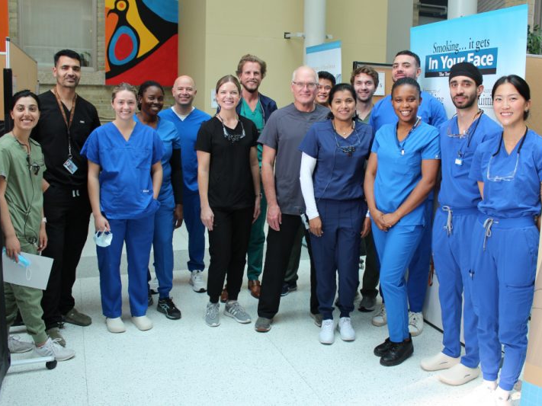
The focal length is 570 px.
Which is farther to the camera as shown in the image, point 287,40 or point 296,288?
point 287,40

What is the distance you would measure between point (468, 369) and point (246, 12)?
19.1 feet

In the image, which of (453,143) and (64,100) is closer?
(453,143)

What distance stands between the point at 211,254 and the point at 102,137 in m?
0.90

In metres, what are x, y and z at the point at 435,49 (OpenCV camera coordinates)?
(0.99, -0.93, 3.44)

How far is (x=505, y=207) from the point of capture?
2.24 m

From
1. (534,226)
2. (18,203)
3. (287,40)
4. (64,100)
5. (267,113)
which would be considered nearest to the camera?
(534,226)

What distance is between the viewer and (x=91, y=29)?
8.42 metres

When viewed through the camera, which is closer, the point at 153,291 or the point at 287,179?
the point at 287,179

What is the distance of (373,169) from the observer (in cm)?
295

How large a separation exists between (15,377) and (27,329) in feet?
0.73

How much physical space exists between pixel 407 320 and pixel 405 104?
3.61ft

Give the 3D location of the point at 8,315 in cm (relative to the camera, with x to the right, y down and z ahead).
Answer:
(-138, 59, 299)

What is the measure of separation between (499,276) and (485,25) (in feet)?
4.91

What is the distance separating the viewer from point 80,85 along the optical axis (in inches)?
323

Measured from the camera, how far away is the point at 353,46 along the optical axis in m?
8.02

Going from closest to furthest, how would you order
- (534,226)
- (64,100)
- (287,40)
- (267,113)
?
1. (534,226)
2. (64,100)
3. (267,113)
4. (287,40)

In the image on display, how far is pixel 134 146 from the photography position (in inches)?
123

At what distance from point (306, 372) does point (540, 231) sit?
1.32 metres

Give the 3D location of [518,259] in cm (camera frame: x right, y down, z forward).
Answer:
(96, 22, 222)

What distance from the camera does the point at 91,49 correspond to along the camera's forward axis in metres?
8.42

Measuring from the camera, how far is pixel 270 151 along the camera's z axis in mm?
3219

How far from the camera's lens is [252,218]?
3379 millimetres
